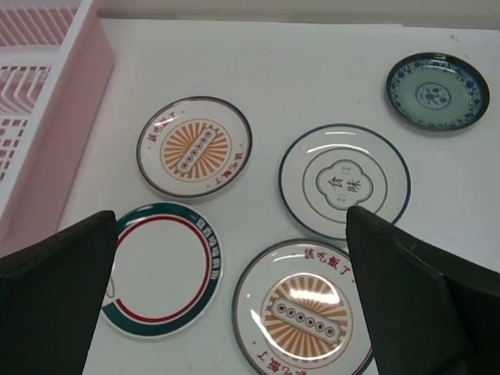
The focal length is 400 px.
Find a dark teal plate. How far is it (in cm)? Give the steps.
Position in the image: (437, 91)
Opposite edges: (387, 92), (488, 92)
Span in the image = 488 - 387 = 101 px
Actual span ≈ 15.0 cm
Depth = focal length * actual span / span in the image = 400 * 15.0 / 101 = 59.4 cm
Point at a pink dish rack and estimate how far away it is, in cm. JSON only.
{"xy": [18, 56], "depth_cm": 73.2}
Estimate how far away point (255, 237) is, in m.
0.54
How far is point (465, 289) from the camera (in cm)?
7.1
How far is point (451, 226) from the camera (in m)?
0.52
